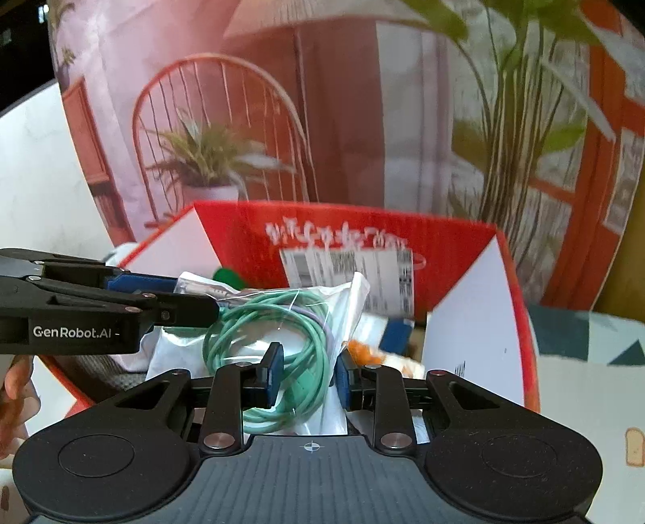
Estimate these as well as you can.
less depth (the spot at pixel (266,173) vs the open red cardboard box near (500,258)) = open red cardboard box near (500,258)
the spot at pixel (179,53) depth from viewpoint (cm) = 36.1
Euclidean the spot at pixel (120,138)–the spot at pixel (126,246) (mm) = 258
